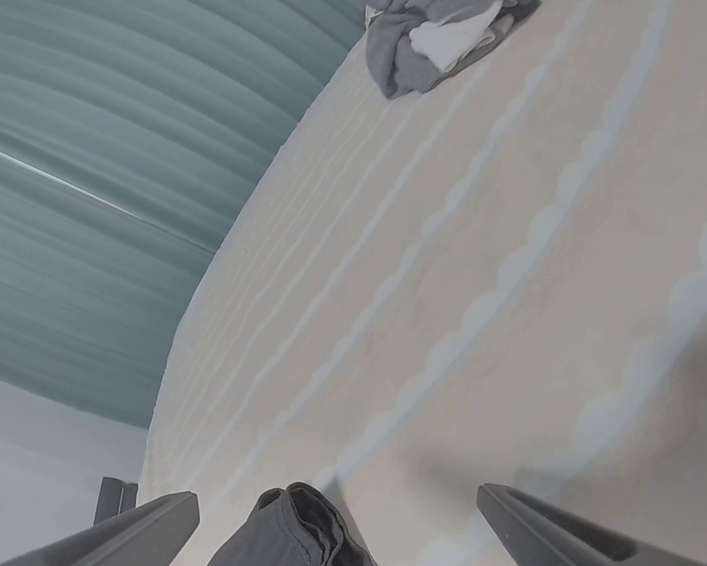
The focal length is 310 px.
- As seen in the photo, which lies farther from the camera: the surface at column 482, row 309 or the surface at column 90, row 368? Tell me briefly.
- The surface at column 90, row 368 is further away.
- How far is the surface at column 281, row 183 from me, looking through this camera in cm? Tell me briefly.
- I'd say 74.4cm.
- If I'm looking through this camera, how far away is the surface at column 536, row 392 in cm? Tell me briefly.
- 10.9cm.
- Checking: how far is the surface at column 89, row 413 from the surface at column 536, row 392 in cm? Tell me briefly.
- Straight line: 274.1cm.
